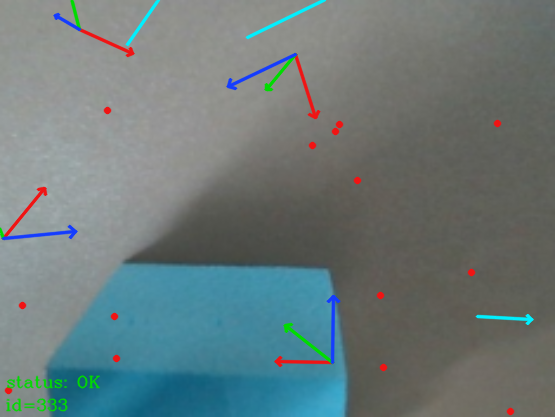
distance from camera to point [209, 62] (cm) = 15.8
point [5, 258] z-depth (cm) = 17.3
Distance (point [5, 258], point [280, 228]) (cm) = 8.0
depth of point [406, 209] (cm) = 16.6
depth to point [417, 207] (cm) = 16.6
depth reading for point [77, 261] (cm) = 17.3
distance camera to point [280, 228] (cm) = 16.9
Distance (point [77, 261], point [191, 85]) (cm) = 6.0
